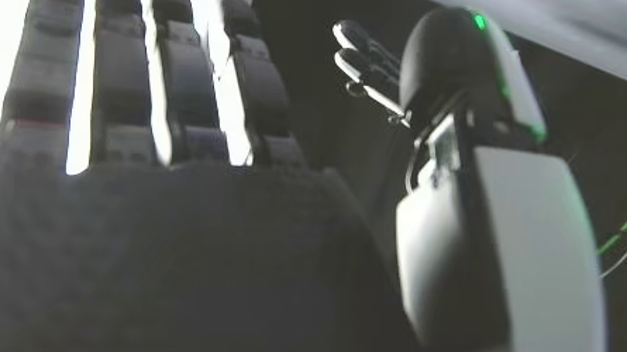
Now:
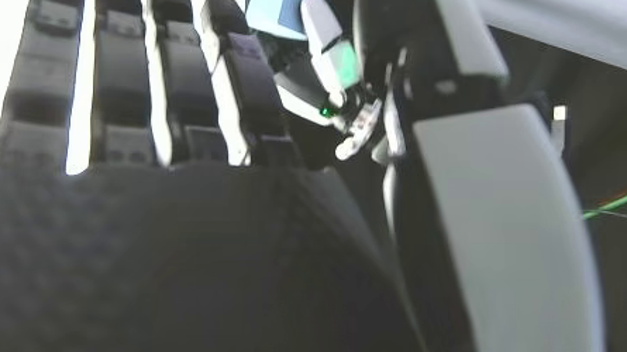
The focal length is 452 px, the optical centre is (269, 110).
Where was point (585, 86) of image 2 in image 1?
[534, 72]
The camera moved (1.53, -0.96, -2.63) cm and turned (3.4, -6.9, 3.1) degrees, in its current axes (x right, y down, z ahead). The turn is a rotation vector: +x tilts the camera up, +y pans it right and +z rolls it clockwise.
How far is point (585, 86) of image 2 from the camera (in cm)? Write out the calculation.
Same point in image 1: (534, 72)
Lens distortion: too large to triangulate
Depth ≈ 75.9 cm
